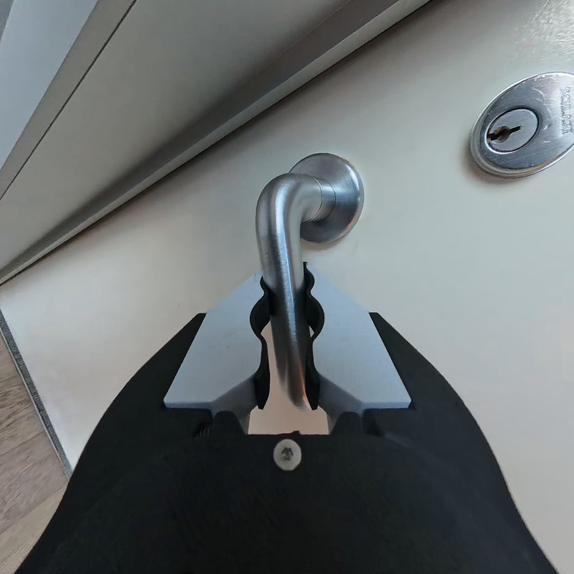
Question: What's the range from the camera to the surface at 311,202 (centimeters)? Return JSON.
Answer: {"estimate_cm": 11.2}

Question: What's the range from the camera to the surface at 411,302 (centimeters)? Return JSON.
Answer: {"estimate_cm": 13.9}

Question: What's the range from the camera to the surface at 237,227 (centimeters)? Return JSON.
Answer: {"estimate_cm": 18.4}

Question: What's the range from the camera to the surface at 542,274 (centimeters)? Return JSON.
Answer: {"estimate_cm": 11.0}

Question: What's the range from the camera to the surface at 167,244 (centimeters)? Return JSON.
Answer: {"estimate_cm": 22.9}

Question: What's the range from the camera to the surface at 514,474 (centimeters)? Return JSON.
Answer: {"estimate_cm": 13.8}

